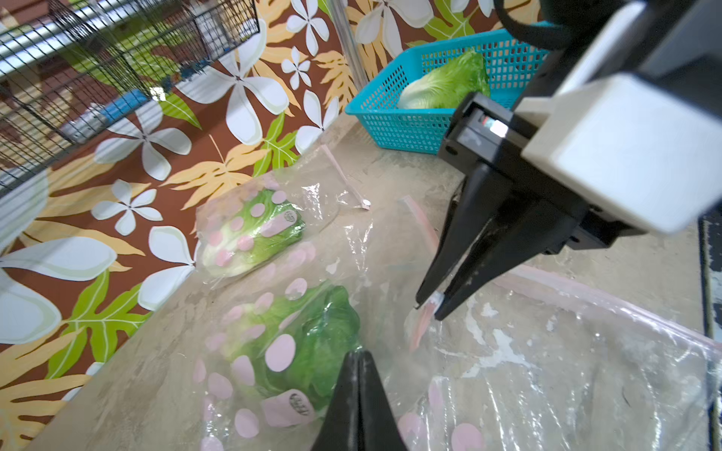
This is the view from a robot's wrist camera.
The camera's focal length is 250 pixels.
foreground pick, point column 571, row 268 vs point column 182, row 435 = Point column 571, row 268
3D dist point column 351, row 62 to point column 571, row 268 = 81 cm
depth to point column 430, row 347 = 28 cm
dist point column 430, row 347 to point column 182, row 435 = 33 cm
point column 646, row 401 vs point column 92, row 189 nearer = Point column 646, row 401
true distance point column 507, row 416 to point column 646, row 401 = 10 cm
